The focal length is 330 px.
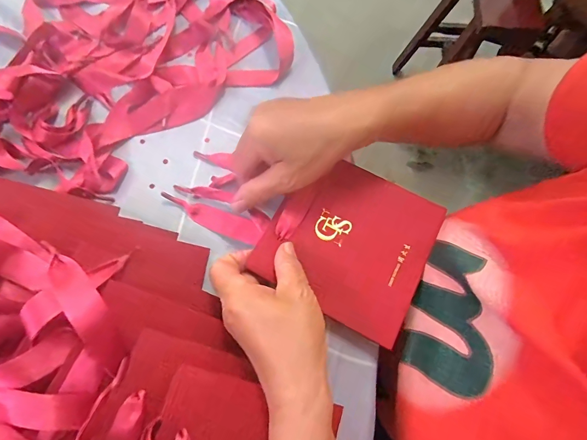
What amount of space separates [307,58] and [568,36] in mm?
1161

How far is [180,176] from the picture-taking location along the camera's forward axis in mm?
336

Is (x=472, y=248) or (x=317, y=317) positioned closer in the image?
(x=317, y=317)

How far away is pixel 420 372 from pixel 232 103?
1.032 feet

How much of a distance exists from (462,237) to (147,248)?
0.844 feet

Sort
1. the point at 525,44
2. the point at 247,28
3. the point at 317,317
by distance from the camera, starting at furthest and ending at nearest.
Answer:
the point at 525,44
the point at 247,28
the point at 317,317

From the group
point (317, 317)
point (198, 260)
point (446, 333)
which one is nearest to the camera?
point (317, 317)

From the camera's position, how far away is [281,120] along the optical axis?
25.7 centimetres

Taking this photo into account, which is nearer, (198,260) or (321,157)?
(321,157)

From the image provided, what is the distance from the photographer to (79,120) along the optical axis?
0.351m

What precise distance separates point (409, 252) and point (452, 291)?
4.9cm

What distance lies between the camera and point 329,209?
30.7cm

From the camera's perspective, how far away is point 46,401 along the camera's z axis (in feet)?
0.653

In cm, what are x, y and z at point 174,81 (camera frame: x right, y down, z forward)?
(-12.9, -15.0, 36.1)

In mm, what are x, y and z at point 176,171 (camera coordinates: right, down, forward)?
(-118, -50, 338)

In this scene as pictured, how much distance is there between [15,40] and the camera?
37.9 cm

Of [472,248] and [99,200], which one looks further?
[99,200]

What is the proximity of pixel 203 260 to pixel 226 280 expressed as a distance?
5.8 cm

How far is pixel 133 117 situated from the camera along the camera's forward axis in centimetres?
34.7

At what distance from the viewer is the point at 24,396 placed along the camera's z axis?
0.197 m

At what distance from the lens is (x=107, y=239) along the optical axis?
0.262 meters

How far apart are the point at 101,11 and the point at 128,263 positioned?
1.104ft

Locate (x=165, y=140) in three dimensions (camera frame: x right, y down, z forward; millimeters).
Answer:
(-133, -82, 347)
